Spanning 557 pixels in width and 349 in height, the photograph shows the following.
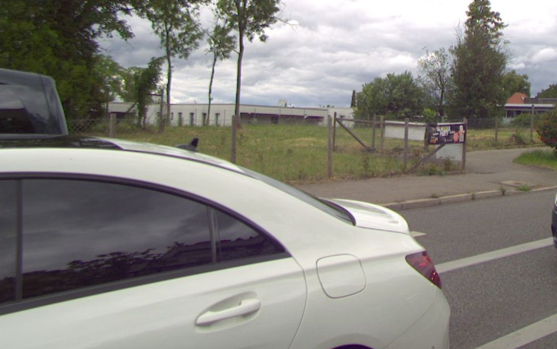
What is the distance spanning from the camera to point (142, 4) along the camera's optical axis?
28406mm

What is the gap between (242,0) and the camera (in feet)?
106

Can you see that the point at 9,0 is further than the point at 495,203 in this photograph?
Yes

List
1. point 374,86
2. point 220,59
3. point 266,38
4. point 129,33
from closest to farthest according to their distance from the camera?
point 129,33 < point 266,38 < point 220,59 < point 374,86

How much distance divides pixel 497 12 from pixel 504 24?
3.74 meters

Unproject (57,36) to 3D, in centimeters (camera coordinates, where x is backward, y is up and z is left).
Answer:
(-2478, 563, 920)

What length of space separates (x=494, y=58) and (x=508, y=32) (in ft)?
24.5

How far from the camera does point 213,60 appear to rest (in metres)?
41.0

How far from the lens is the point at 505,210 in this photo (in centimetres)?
896

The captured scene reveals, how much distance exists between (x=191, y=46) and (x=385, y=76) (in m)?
23.6

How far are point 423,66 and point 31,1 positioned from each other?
4361 centimetres

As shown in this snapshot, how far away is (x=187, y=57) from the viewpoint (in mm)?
40087

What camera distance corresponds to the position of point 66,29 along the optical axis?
25.2 meters

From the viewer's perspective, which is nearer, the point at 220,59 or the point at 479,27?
the point at 220,59

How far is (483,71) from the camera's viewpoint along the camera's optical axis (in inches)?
2192

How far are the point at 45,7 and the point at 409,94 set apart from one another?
38.1m

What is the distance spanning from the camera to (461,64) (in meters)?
58.3

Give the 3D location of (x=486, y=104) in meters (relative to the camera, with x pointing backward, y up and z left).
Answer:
(-55.99, 6.87, -21.55)

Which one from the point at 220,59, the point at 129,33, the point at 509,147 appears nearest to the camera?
the point at 509,147

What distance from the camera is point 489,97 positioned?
5686 centimetres

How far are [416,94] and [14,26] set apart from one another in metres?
39.7

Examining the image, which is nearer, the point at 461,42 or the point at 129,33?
the point at 129,33

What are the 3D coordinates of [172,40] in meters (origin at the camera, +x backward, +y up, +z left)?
(-39.76, 8.98, 7.23)
